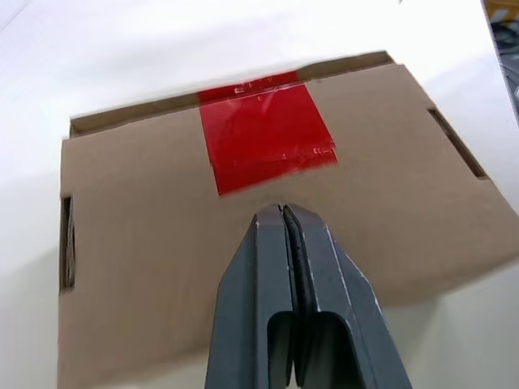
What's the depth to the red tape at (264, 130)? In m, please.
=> 0.122 meters
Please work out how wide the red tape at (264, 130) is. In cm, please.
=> 4.6 centimeters
